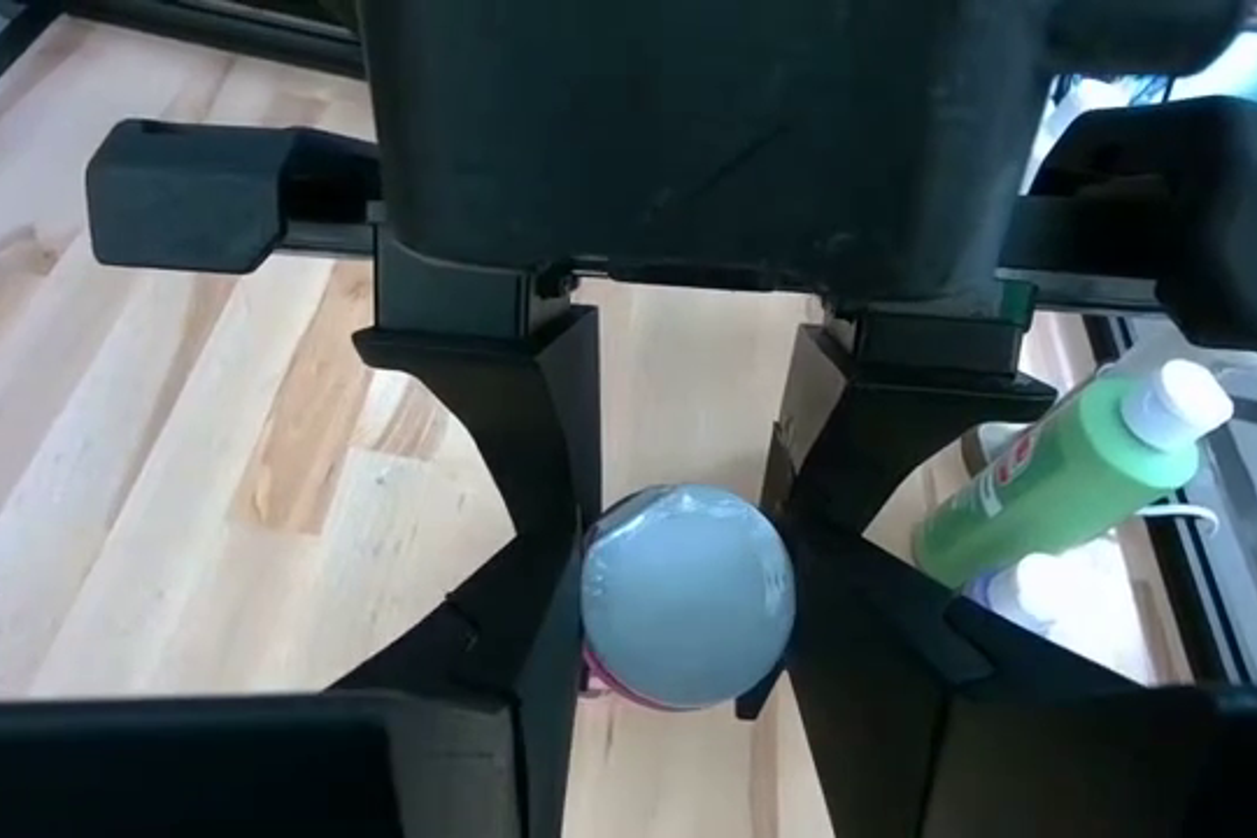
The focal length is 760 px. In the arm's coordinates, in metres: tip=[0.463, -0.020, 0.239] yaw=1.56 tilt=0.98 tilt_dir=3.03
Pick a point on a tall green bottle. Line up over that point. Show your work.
Tall green bottle: pixel (1104, 455)
Spot straight below the gripper: (694, 541)
Gap right in the picture ≈ 0.190 m
Gap up in the picture ≈ 0.103 m
Picture right, in the arm's axes = (cos(yaw), sin(yaw)) = (cos(1.56), sin(1.56)) = (0.011, 1.000)
Picture up, in the arm's axes = (-sin(yaw), cos(yaw)) = (-1.000, 0.011)
Move = gap right · picture right + gap up · picture up = 0.190 · (0.011, 1.000) + 0.103 · (-1.000, 0.011) = (-0.101, 0.191) m
Target = tip + move = (0.463, -0.020) + (-0.101, 0.191) = (0.362, 0.171) m
Distance to move = √((-0.101)² + 0.191²) = 0.216 m
Lined up before the move (within 0.02 m)? 0.216 ≥ 0.02, so no
